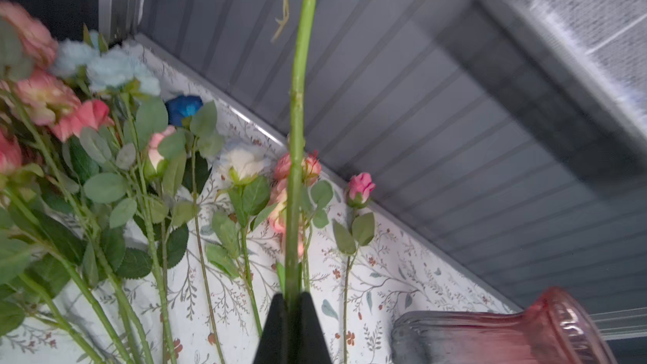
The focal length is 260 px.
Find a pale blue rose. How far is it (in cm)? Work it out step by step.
Pixel: (74, 54)
Endpoints: (68, 76), (82, 41)
Apparent size = sqrt((82 - 68)**2 + (76 - 41)**2) = 38 px
Physical size ~ 4.4 cm
Distance from the camera = focal length * physical size / apparent size = 260 * 4.4 / 38 = 30.1 cm
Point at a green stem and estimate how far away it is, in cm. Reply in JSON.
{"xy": [244, 234], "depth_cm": 34.7}
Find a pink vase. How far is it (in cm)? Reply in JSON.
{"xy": [455, 351], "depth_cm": 31.9}
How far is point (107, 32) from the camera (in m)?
0.451
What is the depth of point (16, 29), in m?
0.222
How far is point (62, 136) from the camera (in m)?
0.276
